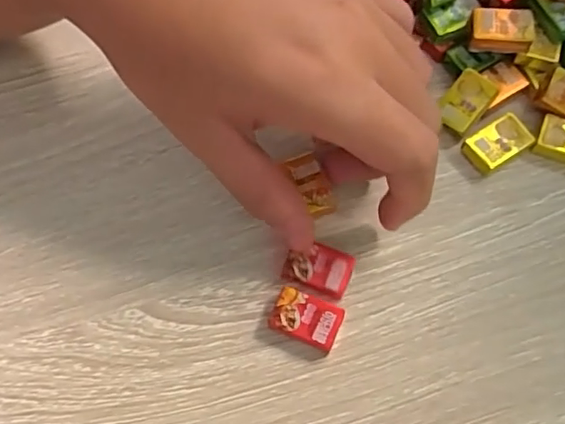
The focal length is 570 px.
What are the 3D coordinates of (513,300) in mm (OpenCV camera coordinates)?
(90, 35, 220)

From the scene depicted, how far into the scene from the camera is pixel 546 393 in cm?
20.6

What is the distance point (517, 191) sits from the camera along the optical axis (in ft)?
0.78

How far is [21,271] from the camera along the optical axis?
23.1cm

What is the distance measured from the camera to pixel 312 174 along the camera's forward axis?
0.23m

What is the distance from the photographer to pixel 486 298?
0.723 ft

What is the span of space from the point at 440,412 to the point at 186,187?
0.13 meters

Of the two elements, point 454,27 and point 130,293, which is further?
point 454,27

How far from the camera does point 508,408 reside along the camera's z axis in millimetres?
205

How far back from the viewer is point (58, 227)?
0.24m

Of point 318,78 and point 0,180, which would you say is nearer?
point 318,78

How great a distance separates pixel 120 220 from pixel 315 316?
92 millimetres

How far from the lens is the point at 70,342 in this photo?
0.22 m

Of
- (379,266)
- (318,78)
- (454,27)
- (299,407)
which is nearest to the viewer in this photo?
(318,78)

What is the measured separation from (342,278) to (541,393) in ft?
0.27

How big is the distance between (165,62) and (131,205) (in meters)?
0.08

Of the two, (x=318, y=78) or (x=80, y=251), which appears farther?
(x=80, y=251)

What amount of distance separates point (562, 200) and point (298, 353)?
0.13 m

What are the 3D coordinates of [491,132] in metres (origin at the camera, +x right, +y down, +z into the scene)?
(0.088, -0.034, 0.240)

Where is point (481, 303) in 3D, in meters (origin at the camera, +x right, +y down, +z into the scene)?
(0.078, 0.036, 0.220)

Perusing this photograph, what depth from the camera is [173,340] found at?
21.8 centimetres

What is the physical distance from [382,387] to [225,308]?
0.07 metres

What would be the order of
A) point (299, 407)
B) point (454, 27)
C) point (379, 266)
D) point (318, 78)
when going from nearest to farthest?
point (318, 78) → point (299, 407) → point (379, 266) → point (454, 27)
